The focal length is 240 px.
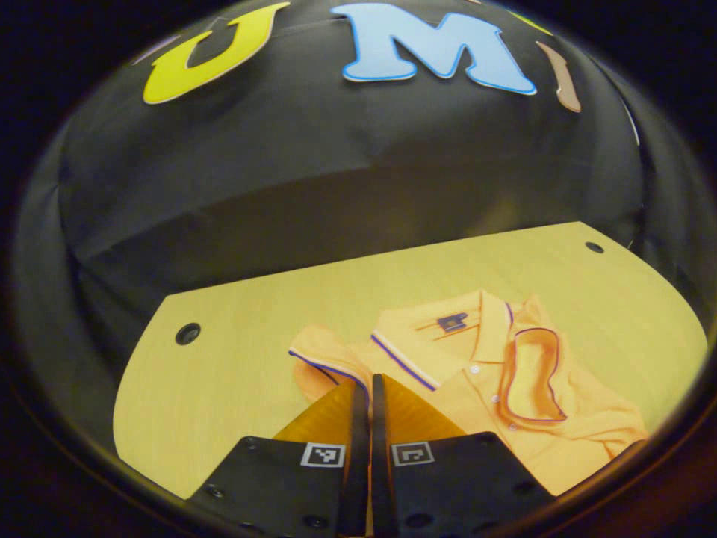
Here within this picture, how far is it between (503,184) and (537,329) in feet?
1.214

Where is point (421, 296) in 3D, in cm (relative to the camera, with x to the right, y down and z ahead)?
(9.1, 4.5, 33.5)

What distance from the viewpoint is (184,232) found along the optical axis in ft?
1.234

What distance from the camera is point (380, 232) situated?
44.3 cm

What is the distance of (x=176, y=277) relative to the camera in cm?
42.2

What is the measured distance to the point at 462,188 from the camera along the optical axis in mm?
412

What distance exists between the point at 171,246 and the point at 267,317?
11.44 inches

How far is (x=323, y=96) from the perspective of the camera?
30.1cm

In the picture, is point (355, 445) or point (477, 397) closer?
point (355, 445)

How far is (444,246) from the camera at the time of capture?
459 millimetres

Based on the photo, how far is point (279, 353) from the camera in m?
0.272

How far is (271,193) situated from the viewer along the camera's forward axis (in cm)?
37.6

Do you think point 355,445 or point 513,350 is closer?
point 355,445

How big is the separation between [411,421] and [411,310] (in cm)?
22.2

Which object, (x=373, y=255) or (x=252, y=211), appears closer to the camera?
(x=252, y=211)

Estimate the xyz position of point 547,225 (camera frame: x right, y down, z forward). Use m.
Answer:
(0.512, -0.139, 0.489)

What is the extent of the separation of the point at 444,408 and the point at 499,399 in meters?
0.055

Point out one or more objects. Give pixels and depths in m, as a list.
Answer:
- orange polo shirt [487, 395]: 0.172 m
- wooden table [225, 373]: 0.242 m
